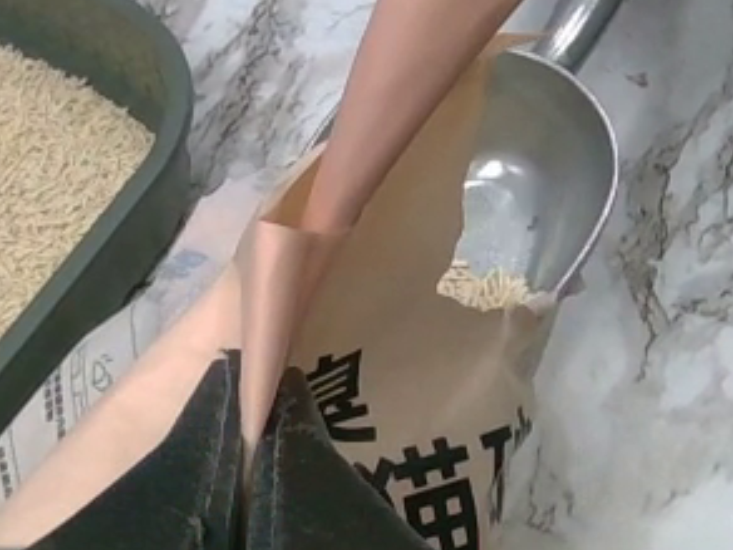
1. Tell me how far into the scene the bag seen at (422,408) sits, measured from the camera. I need it in centimeters. Just the number.
16.4
2. Depth-wise, which is further back, the metal scoop seen at (528,169) or the surface at (561,498)?
surface at (561,498)
3. i need the depth for the surface at (428,380)
I need it in centimeters. Just the number.
16.3
4. need distance the bag seen at (422,408) to the metal scoop seen at (528,169)
I need it in centimeters. Just the number.
12.8
5. depth of the surface at (372,400)
I need it in centimeters. Just the number.
15.7
